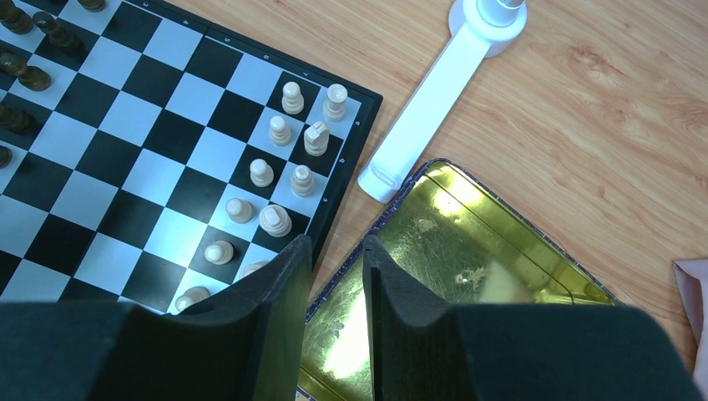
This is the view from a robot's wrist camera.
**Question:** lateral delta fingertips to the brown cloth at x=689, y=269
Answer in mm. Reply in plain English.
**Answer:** Measured sideways from the fingers, the position of the brown cloth at x=689, y=269 is 288 millimeters right.

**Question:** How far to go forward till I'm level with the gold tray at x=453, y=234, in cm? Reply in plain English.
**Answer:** Ignoring sideways offset, the gold tray at x=453, y=234 is ahead of the fingertips along the gripper's pointing direction by 7.8 centimeters.

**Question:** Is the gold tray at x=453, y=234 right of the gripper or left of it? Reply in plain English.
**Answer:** To grasp the gold tray at x=453, y=234, the jaws have to slide right.

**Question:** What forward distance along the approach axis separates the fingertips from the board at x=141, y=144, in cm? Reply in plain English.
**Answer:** Moving straight along its axis, the tool tip reaches the level of the board at x=141, y=144 after 10.7 centimeters.

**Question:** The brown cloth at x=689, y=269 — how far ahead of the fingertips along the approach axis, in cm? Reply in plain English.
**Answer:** The approach-axis offset between the TCP and the brown cloth at x=689, y=269 is 6.7 centimeters.

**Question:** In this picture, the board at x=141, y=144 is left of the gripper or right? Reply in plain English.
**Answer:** The lateral correction needed for the board at x=141, y=144 is to the left.

